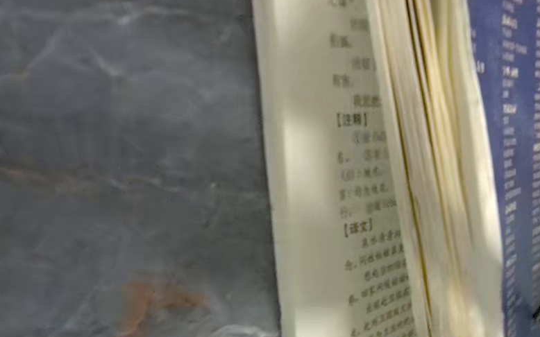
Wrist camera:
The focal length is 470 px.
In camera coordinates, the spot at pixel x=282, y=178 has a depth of 0.118 meters.
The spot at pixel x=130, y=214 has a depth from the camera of 0.111 meters.
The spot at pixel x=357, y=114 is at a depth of 0.118 meters.
